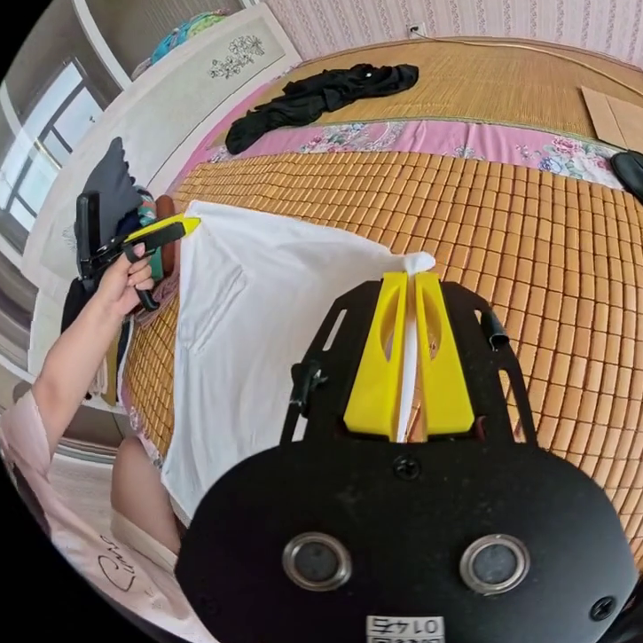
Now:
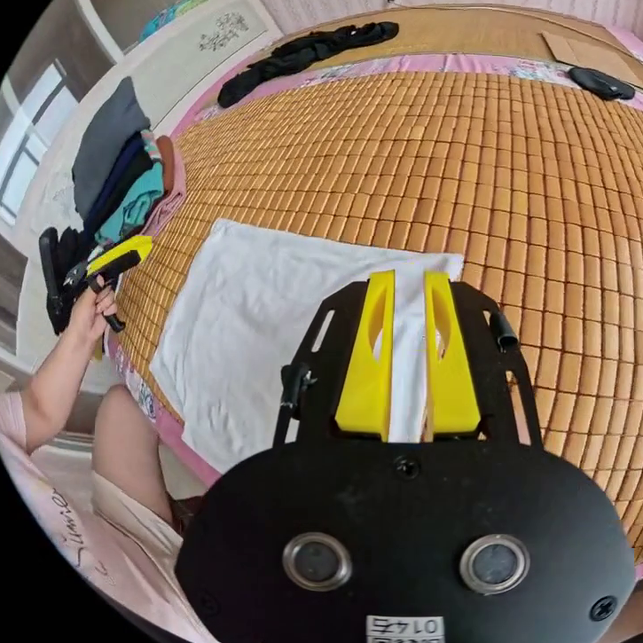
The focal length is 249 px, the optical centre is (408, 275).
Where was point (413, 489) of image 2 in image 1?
on the gripper
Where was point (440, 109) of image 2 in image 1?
[453, 229]
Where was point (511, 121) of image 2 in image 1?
[534, 257]
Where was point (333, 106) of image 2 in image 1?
[335, 196]
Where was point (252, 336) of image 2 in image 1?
hidden
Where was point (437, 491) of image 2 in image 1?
on the gripper
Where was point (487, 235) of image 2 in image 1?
hidden
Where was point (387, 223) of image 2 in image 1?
hidden
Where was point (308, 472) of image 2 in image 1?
on the gripper
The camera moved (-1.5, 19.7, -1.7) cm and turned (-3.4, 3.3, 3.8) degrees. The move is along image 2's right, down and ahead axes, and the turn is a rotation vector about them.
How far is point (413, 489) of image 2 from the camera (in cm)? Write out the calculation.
In image 1: it moves with the camera, so can't triangulate
Depth by eye ≈ 4.0 cm
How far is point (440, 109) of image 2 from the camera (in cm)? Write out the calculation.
In image 1: (453, 229)
Lens distortion: too large to triangulate
Depth by eye ≈ 38.4 cm
